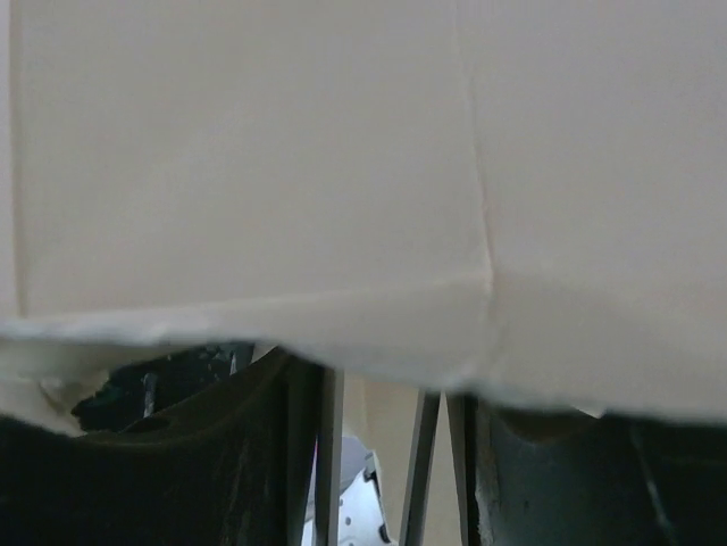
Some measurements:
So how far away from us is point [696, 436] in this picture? I'd estimate 3.1 cm.
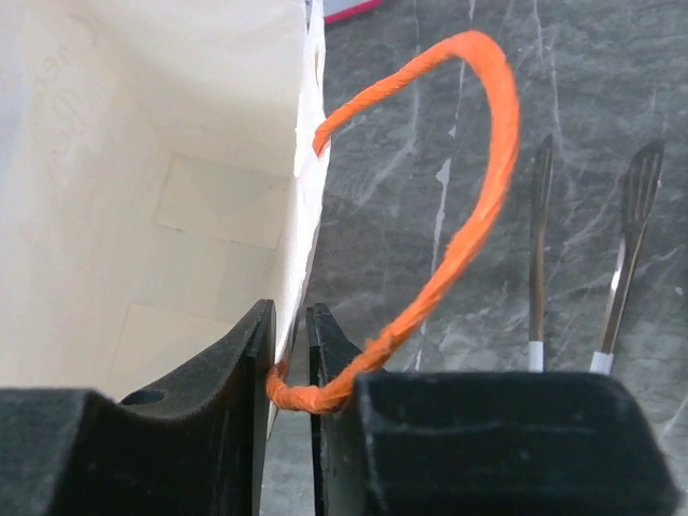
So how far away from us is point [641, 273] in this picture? I'd estimate 33.7 cm.
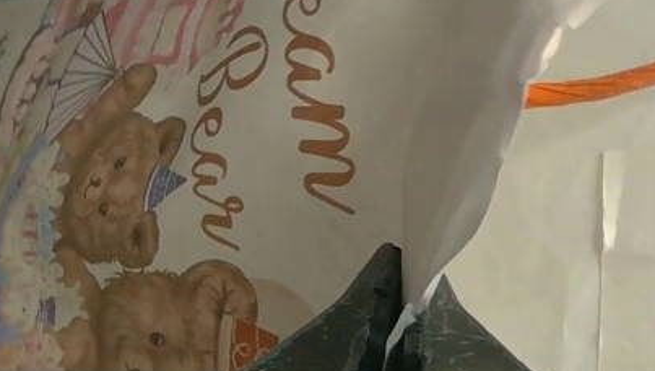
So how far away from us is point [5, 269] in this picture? I'd estimate 23.6 cm.
